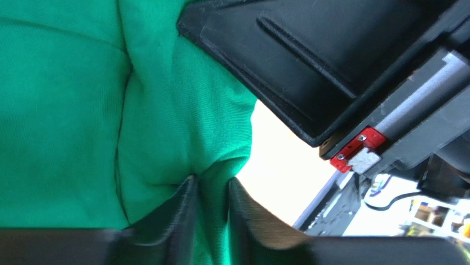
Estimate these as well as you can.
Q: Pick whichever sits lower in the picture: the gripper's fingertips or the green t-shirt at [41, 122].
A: the gripper's fingertips
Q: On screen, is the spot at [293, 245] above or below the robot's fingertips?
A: below
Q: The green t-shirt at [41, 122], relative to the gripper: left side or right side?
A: left
